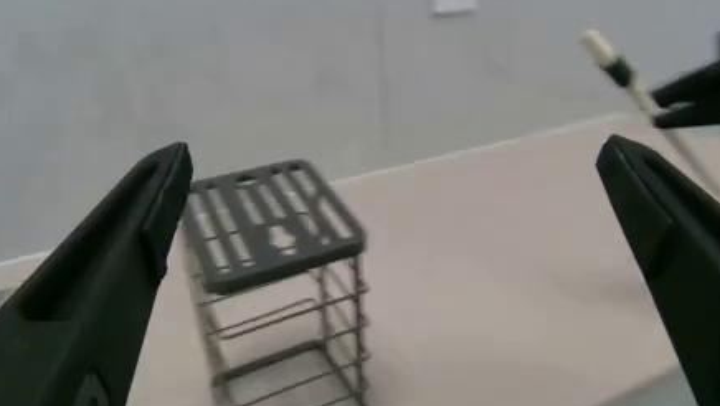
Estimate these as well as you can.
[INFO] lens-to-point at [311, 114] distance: 928 millimetres
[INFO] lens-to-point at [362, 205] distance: 886 millimetres
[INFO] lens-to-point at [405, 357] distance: 549 millimetres
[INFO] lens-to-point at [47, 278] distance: 85 millimetres
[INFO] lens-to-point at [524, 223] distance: 794 millimetres
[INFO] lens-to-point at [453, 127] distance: 1078 millimetres
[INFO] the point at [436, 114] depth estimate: 1050 millimetres
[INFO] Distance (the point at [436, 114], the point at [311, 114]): 264 millimetres
